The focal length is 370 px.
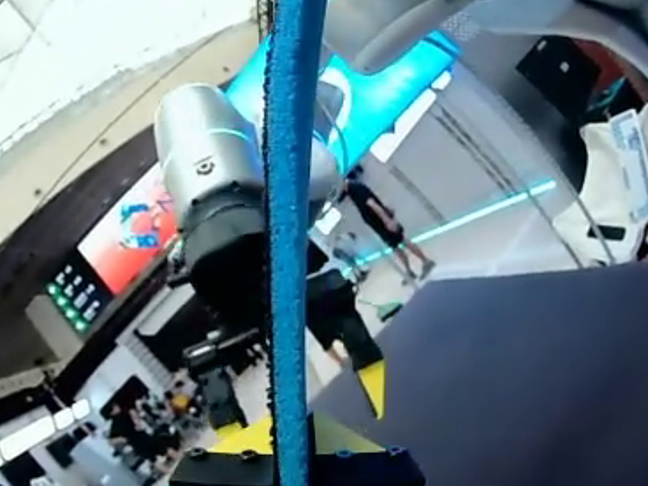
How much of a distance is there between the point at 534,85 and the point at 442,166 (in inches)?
105.09

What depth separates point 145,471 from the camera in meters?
5.347

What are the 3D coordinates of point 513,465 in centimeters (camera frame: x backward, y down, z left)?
(-28.0, 21.0, -18.9)

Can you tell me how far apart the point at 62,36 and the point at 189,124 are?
5.259 metres

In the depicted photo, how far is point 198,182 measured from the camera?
0.293 m

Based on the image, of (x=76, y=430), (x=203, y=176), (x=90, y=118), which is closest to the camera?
(x=203, y=176)

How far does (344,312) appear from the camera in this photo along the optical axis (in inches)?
10.48

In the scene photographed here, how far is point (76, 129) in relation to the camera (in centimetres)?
457.2

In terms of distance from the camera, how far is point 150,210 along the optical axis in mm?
6215

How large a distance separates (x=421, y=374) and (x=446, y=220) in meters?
4.396

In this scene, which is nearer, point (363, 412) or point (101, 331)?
point (363, 412)

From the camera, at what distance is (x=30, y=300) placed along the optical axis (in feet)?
18.425

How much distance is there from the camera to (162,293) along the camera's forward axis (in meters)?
6.260

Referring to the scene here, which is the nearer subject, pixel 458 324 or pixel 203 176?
pixel 203 176

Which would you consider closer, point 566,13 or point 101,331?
point 566,13

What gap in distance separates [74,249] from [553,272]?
743.6 centimetres

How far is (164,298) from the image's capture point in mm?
6256

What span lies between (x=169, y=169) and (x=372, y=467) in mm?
312

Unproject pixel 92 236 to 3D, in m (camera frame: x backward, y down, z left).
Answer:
(-6.013, -0.185, 4.307)

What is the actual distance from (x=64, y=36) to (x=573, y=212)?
18.309 feet

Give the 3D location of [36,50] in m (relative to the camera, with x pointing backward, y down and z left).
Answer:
(-3.326, -2.677, 3.701)

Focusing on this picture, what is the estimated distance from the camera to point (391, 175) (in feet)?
16.145

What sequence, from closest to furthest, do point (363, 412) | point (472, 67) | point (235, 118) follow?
point (235, 118), point (363, 412), point (472, 67)
